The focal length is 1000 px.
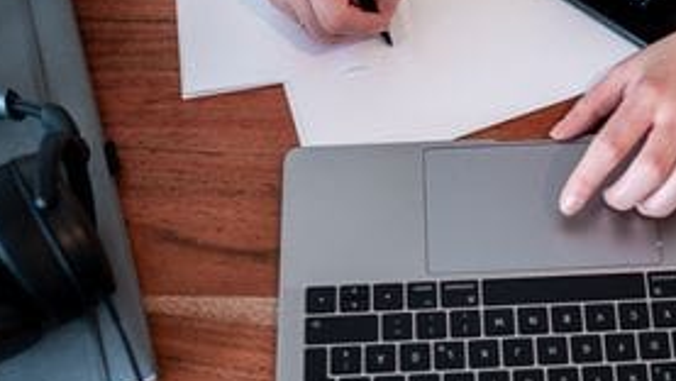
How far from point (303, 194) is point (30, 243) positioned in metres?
0.18

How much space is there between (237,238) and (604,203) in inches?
9.9

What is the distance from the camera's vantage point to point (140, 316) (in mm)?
670

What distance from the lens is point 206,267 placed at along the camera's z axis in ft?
2.29

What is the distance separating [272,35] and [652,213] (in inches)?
12.5

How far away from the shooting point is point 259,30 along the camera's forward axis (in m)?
0.78

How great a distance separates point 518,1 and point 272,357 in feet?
1.07

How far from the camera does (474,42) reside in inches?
29.3

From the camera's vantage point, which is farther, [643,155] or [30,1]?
[30,1]

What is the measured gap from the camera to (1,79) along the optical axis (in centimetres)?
76

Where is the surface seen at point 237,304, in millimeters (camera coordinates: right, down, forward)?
(-65, 75, 683)

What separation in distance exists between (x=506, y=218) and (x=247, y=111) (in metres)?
0.21

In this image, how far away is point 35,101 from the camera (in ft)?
2.45

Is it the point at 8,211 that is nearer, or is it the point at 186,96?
the point at 8,211

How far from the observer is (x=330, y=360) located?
64 centimetres

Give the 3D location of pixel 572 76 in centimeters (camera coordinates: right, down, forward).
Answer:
(17, -8, 72)

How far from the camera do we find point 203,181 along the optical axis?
0.73 metres

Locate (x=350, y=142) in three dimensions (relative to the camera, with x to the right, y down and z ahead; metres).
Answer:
(0.01, -0.03, 0.72)

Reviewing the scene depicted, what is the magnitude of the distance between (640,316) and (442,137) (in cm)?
19

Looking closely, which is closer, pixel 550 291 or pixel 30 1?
pixel 550 291

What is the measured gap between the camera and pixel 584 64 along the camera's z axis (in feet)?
2.38
